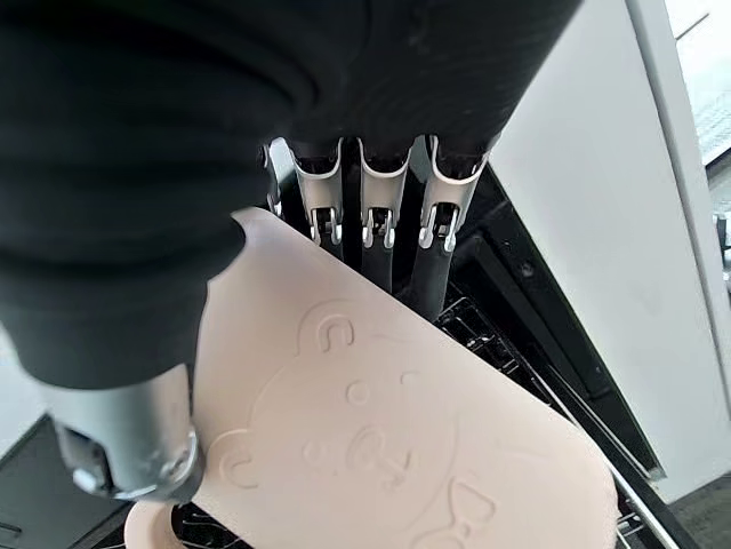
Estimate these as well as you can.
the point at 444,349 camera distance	3.9 in
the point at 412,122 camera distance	2.8 in
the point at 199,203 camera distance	2.1 in
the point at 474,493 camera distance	3.7 in
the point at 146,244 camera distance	2.0 in
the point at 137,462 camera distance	2.9 in
